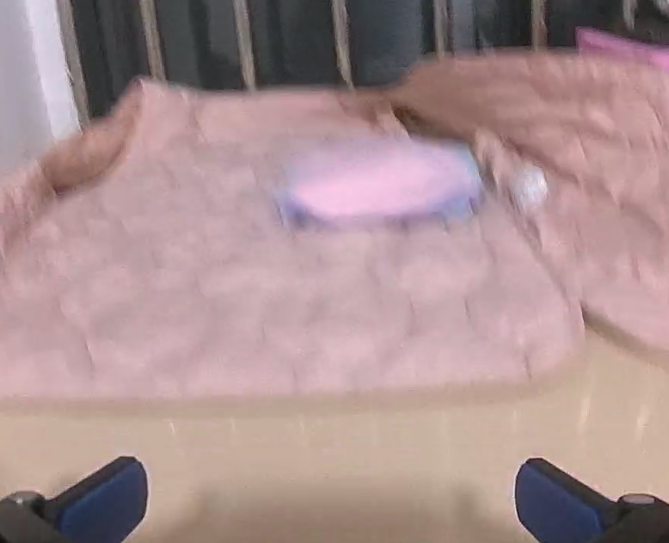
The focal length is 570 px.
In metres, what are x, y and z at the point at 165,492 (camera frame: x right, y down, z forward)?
(-0.077, 0.099, 0.237)

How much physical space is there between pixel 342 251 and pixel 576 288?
0.167m

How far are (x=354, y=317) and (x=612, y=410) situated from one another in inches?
6.15

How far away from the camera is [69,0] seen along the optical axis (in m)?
0.713

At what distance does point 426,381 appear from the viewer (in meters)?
0.281

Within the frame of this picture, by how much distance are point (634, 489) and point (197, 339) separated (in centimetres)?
25.0

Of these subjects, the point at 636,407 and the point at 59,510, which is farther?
the point at 636,407

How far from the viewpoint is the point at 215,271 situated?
403 millimetres

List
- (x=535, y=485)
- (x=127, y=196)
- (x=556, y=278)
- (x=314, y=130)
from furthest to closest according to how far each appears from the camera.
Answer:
(x=314, y=130)
(x=127, y=196)
(x=556, y=278)
(x=535, y=485)

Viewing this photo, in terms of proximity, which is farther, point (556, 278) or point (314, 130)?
point (314, 130)

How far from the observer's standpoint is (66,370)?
0.313 meters

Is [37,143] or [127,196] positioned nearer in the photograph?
[127,196]

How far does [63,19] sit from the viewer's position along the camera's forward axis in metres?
0.721

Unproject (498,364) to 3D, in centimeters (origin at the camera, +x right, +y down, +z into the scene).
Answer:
(8.5, 4.7, 28.5)

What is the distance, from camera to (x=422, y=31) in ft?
2.433

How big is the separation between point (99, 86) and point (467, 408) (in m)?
0.791

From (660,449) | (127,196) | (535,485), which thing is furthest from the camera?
(127,196)

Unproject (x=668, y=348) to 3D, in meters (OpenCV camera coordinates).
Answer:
(0.192, 0.040, 0.285)

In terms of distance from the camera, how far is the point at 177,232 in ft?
1.561

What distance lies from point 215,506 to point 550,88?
49.4cm

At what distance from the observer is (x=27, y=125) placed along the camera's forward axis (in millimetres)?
843

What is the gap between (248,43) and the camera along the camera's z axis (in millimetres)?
739

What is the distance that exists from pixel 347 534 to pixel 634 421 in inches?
5.95
